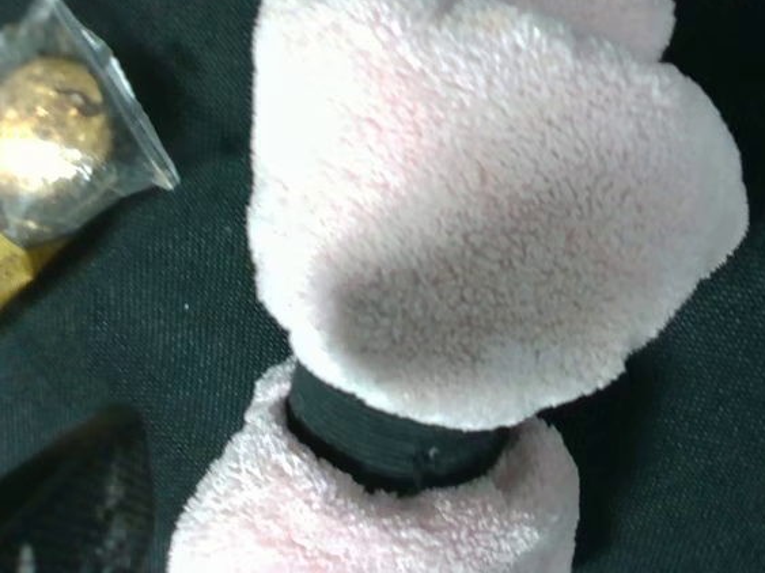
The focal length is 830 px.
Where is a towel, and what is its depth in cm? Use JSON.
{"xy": [496, 193], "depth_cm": 13.8}
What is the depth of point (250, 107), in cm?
21.6
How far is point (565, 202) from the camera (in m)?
0.141
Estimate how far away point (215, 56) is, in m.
0.213
